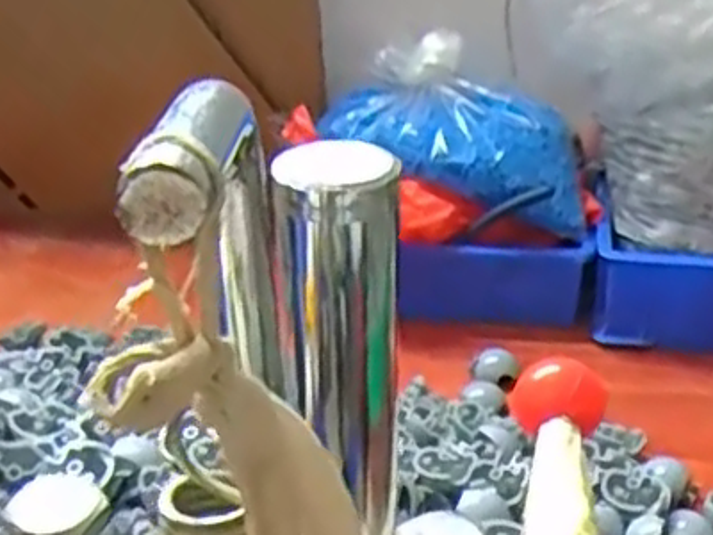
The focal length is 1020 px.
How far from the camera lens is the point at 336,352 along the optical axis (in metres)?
0.259

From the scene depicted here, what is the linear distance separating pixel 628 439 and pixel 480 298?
0.948ft

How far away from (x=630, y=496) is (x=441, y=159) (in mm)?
334

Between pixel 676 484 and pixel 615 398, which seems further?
pixel 615 398

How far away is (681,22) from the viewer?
778 mm

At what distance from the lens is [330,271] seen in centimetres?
24.8

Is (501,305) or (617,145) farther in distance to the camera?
(501,305)

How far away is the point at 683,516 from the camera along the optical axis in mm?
623

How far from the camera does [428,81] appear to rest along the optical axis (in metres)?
0.903

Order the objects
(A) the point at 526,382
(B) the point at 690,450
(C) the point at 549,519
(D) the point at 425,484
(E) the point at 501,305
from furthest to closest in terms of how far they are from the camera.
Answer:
(E) the point at 501,305
(B) the point at 690,450
(D) the point at 425,484
(A) the point at 526,382
(C) the point at 549,519

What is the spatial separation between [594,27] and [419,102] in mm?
162

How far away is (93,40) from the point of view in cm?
161.9

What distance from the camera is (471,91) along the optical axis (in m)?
0.904

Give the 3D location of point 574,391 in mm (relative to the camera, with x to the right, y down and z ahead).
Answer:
(86, 49, 397)

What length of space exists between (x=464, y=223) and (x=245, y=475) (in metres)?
0.726

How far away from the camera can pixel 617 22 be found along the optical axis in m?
0.796

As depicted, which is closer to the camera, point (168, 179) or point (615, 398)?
point (168, 179)

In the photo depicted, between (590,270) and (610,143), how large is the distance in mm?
120

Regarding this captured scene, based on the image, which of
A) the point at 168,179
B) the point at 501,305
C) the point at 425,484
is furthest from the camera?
the point at 501,305

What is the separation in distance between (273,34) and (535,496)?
2.282 ft

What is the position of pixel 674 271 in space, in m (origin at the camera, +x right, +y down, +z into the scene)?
(0.257, 0.004, 0.812)

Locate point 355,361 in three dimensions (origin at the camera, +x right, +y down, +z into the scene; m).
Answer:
(0.000, 0.024, 0.263)

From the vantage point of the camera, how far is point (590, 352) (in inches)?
32.86
